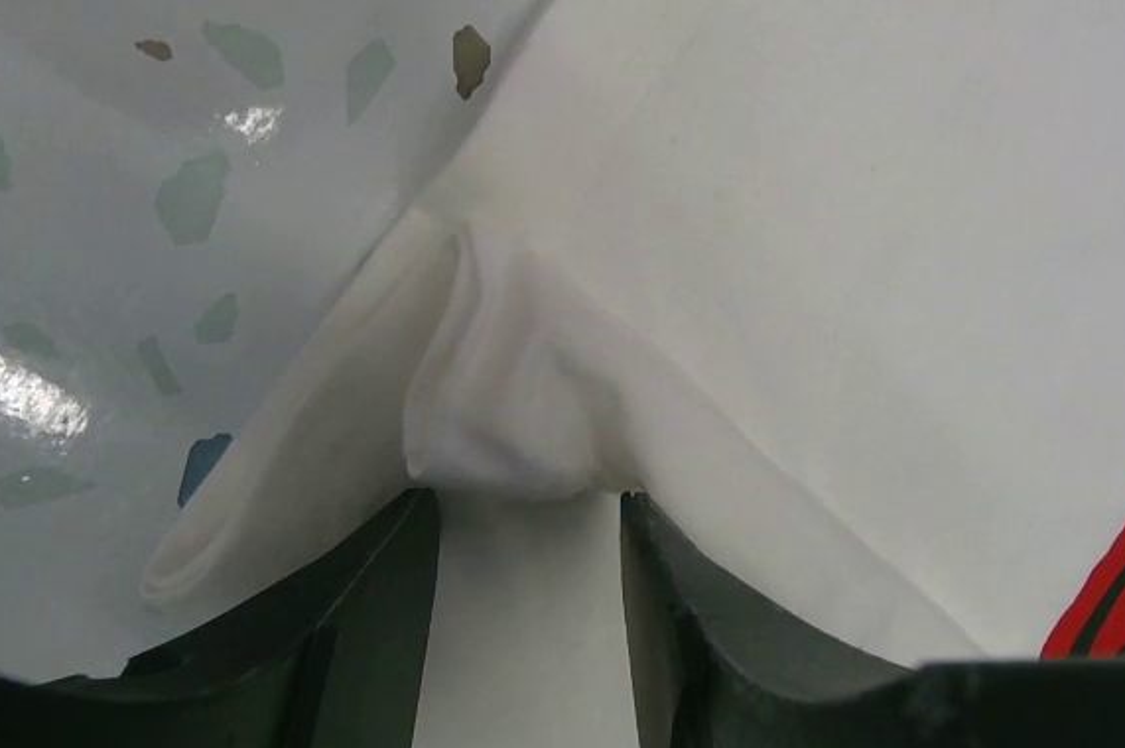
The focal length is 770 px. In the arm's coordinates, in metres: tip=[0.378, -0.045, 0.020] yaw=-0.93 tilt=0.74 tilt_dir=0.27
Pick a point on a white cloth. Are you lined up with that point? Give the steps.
White cloth: at (798, 247)
Spot straight below the gripper: (513, 495)
Error right in the picture ≈ 0.065 m
Error up in the picture ≈ 0.051 m
Picture right, in the arm's axes = (cos(yaw), sin(yaw)) = (cos(-0.93), sin(-0.93)) = (0.598, -0.802)
Picture up, in the arm's axes = (-sin(yaw), cos(yaw)) = (0.802, 0.598)
Move = error right · picture right + error up · picture up = 0.065 · (0.598, -0.802) + 0.051 · (0.802, 0.598) = (0.080, -0.022) m
Goal = tip + move = (0.378, -0.045) + (0.080, -0.022) = (0.458, -0.067) m
Length of the move = √(0.080² + (-0.022)²) = 0.083 m
Lined up (within 0.02 m)? 0.083 ≥ 0.02, so no
